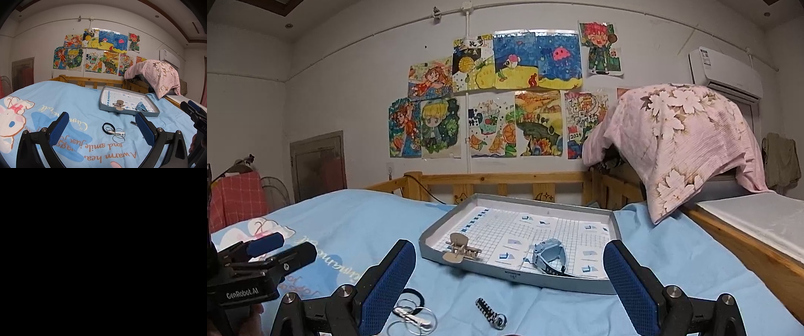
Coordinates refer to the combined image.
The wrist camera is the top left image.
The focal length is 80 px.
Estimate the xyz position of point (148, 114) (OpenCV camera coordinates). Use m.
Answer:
(0.242, 0.130, 0.359)

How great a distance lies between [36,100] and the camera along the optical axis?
0.813 feet

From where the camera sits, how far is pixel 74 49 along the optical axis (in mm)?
1086

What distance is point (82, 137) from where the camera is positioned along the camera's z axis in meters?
0.210

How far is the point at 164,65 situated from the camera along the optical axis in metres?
0.602

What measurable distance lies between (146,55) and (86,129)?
1.583 meters

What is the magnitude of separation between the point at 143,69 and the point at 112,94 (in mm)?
478

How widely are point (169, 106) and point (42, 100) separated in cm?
73.3

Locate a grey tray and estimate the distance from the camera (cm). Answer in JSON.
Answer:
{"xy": [129, 112], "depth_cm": 36.3}

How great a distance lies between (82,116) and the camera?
0.990 ft

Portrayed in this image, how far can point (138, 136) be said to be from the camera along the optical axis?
22.7cm

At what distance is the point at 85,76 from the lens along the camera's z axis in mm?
1227

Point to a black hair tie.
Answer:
(108,127)

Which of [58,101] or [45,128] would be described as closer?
[45,128]

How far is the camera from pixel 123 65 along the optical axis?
49.85 inches

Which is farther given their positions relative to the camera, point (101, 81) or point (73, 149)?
point (101, 81)

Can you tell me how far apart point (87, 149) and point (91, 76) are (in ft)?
3.736

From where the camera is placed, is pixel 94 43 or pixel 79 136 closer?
pixel 79 136

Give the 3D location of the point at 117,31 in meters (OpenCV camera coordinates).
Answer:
(0.259, -1.002, 1.085)
